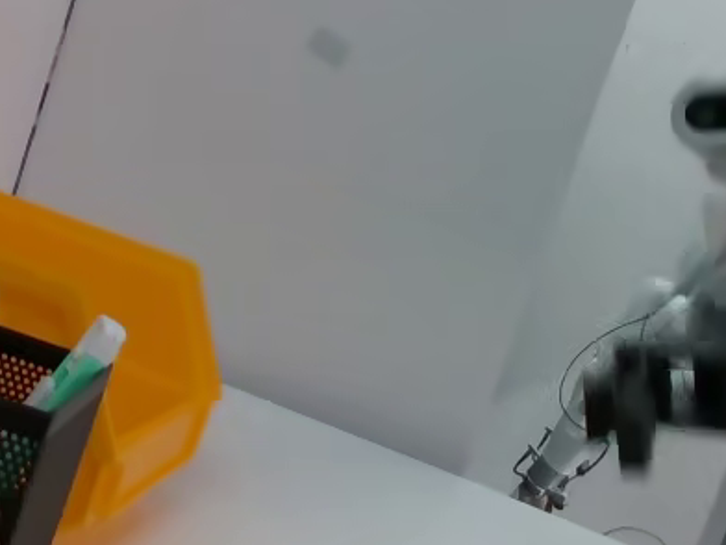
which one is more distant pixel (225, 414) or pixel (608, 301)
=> pixel (608, 301)
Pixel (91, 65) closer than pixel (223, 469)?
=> No.
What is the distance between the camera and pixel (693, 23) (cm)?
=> 241.9
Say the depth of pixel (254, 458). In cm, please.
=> 69.3
